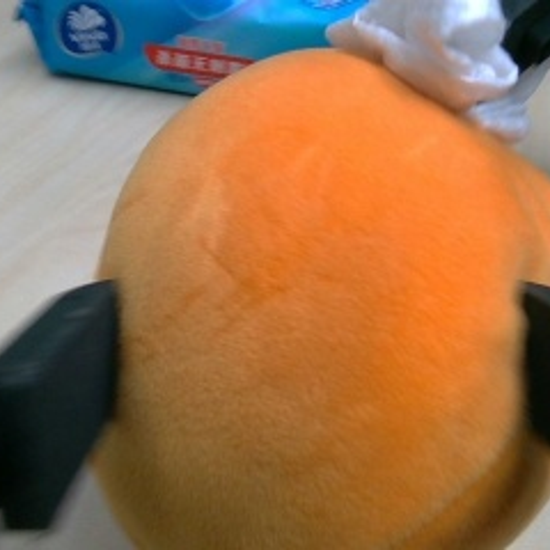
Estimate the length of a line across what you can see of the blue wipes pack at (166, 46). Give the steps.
Real size ≈ 15.6 cm
Endpoints: (37, 46), (317, 46)
Apparent size = 317 - 37 = 280 px
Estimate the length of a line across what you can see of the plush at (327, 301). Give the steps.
Real size ≈ 6.8 cm
Endpoints: (119, 294), (520, 309)
Apparent size = sqrt((520 - 119)^2 + (309 - 294)^2) = 401 px
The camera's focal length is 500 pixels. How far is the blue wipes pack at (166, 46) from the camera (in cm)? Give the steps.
Distance = focal length * real size / apparent size = 500 * 15.6 / 280 = 27.9 cm
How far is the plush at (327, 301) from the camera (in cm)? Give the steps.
Distance = focal length * real size / apparent size = 500 * 6.8 / 401 = 8.5 cm
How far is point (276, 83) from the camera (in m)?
0.091
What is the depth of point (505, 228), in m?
0.089
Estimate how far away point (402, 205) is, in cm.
8.0
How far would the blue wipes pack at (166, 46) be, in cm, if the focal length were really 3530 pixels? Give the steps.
Distance = focal length * real size / apparent size = 3530 * 15.6 / 280 = 196.7 cm
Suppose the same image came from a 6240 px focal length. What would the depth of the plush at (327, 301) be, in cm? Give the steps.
Distance = focal length * real size / apparent size = 6240 * 6.8 / 401 = 105.8 cm
